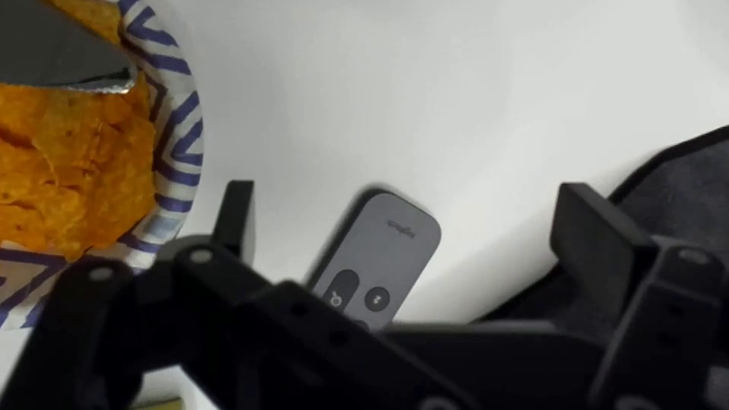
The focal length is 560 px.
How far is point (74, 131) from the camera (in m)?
0.22
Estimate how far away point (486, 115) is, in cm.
28.5
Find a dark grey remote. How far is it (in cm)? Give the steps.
Position in the image: (381, 249)
Opposite edges: (336, 233), (414, 281)
Size in the image = √((414 − 336)² + (281 − 233)²) = 92 px
Physical size ≈ 4.7 cm
Distance from the camera = focal length × physical size / size in the image = 560 × 4.7 / 92 = 28.6 cm
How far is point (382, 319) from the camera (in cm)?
28.0
